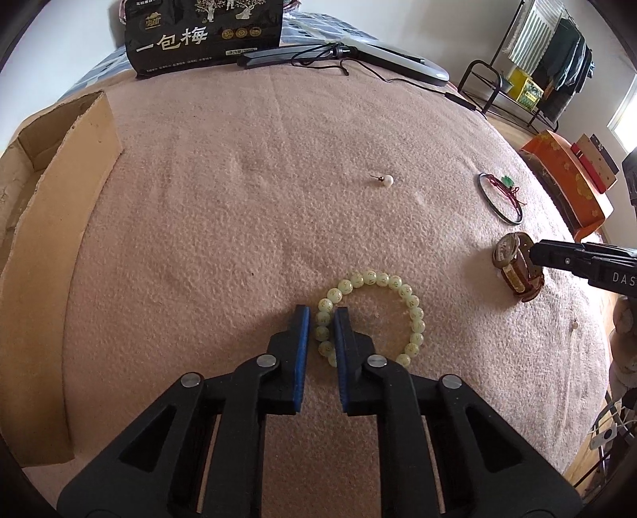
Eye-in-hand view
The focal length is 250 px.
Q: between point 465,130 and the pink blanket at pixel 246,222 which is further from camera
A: Point 465,130 is the more distant one.
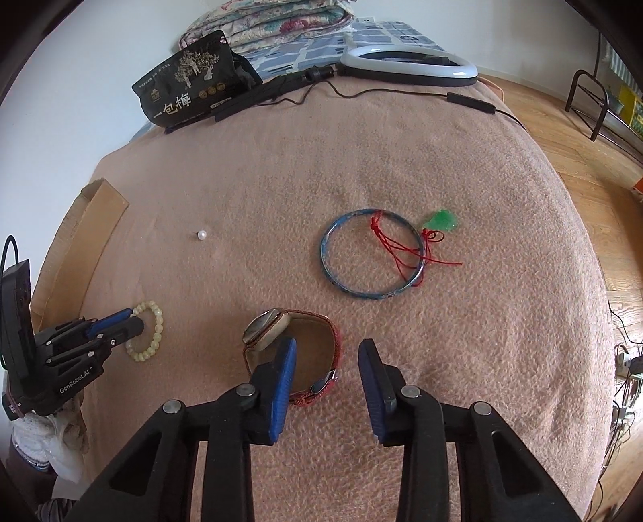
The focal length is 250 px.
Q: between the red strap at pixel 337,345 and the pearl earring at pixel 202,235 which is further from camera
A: The pearl earring is the more distant one.
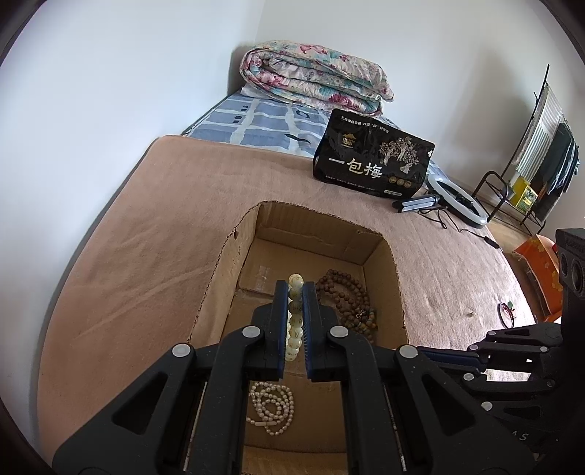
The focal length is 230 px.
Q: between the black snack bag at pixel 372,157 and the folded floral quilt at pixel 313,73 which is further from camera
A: The folded floral quilt is the more distant one.
